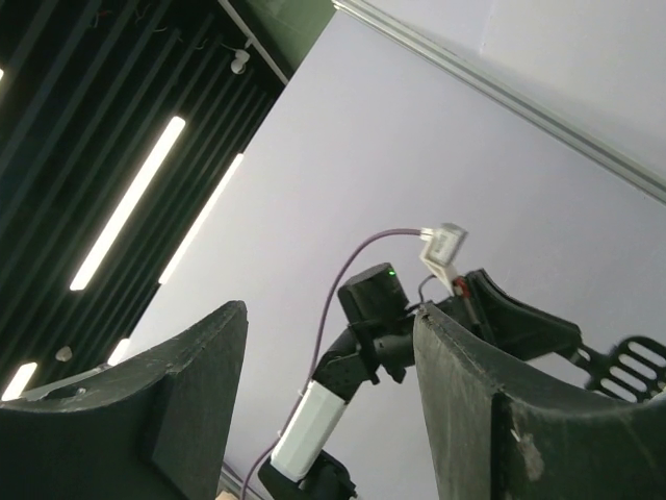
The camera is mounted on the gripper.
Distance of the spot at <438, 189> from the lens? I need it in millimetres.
Depth: 932 mm.

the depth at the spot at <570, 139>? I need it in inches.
34.2 in from the camera.

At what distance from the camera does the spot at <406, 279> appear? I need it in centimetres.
I'd estimate 94.4 cm.

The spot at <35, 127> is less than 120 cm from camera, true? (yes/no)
no

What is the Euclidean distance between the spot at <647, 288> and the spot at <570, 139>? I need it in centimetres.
Best guess: 32.4 cm.

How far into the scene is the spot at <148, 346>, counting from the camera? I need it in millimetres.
I'd estimate 1061 mm.

